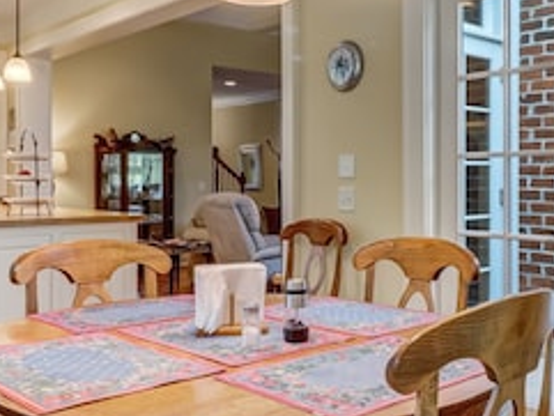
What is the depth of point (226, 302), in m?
1.894
